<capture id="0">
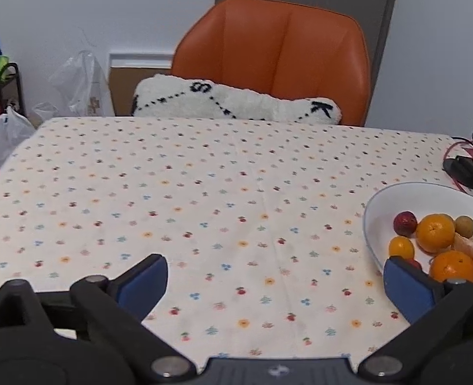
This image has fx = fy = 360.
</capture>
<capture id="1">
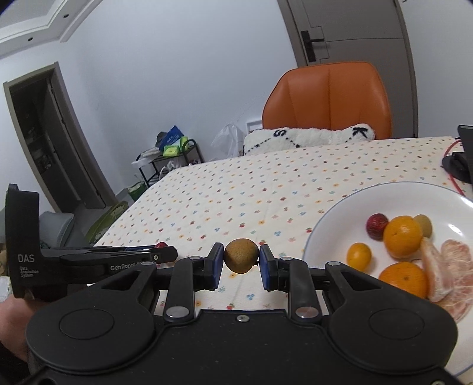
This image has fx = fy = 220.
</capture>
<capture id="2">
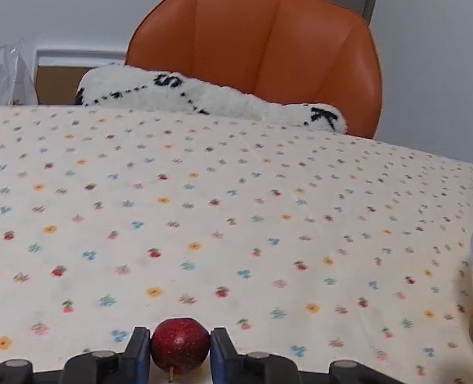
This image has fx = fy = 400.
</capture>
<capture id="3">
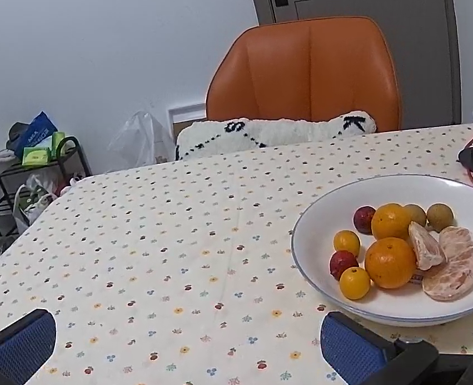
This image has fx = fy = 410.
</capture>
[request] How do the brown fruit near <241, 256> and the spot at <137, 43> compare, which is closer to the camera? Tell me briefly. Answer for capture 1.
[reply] Closer: the brown fruit near <241, 256>
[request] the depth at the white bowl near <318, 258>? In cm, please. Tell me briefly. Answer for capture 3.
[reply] Estimated at 35.3 cm.
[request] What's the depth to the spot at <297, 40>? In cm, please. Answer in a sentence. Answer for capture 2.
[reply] It's roughly 71.7 cm from the lens.
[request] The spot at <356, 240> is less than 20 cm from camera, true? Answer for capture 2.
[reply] No.
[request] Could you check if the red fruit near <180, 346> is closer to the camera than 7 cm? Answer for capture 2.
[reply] No.
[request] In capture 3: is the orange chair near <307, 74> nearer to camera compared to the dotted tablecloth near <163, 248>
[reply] No.
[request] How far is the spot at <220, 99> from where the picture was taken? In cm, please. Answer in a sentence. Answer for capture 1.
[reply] I'd say 162.6 cm.
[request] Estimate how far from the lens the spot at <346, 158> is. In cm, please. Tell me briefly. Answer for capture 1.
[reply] 35.4 cm or so.
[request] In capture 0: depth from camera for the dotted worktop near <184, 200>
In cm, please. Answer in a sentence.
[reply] The dotted worktop near <184, 200> sits about 37.3 cm away.
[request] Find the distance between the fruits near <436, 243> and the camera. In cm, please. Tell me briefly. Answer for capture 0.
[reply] Estimated at 30.4 cm.
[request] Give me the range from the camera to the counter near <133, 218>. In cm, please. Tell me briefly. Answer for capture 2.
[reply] Maybe 24.6 cm.
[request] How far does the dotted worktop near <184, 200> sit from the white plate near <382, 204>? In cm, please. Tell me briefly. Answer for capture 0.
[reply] 20.1 cm or so.
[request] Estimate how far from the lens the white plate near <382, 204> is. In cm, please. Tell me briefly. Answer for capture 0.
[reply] Around 34.0 cm.
